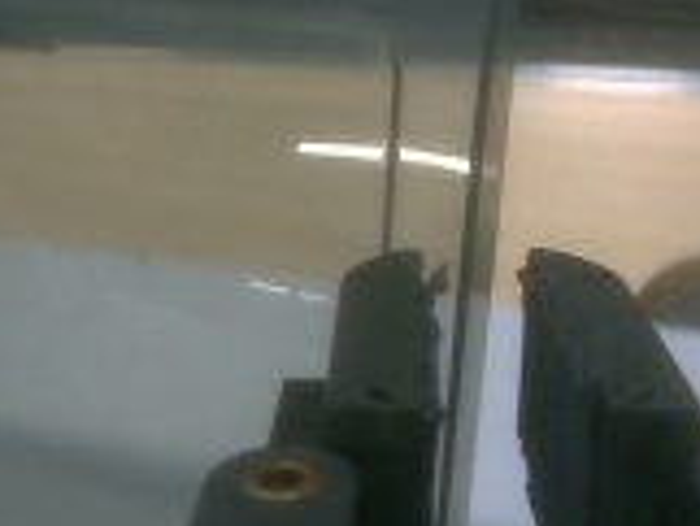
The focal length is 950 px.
Operator: Of the spot at pixel (554, 10) and the spot at pixel (358, 502), which one is farther from the camera?
Robot: the spot at pixel (554, 10)
Operator: Give me the direct distance from the spot at pixel (663, 467) to the spot at pixel (554, 10). (Unit: m)
Robot: approximately 1.325 meters
Operator: which of the spot at pixel (554, 219) and the spot at pixel (589, 36) does the camera see from farther away
Robot: the spot at pixel (589, 36)
Operator: In this picture, how far from the camera is the spot at pixel (502, 245)? (Unit: m)
Robot: approximately 0.268 meters
Operator: How far into the scene is the spot at pixel (263, 515), counting from the camera? (Unit: m)
Robot: approximately 0.066 meters
Operator: what's the real distance the spot at pixel (263, 515) to the spot at pixel (502, 245)
(Unit: m)
Robot: approximately 0.208 meters
